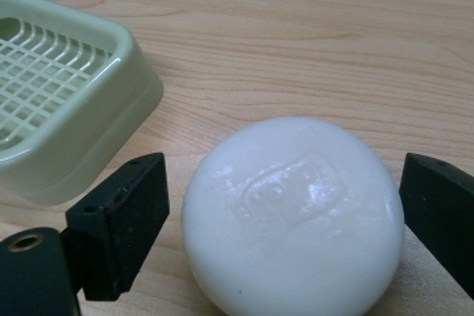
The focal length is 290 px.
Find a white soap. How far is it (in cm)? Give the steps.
Position in the image: (294, 217)
Edges: (182, 216), (403, 216)
Apparent size = 403 - 182 = 221 px
True size ≈ 6.2 cm
Distance from the camera = focal length · true size / apparent size = 290 · 6.2 / 221 = 8.1 cm
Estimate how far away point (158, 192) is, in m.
0.085
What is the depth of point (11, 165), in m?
0.103
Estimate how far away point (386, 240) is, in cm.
7.5
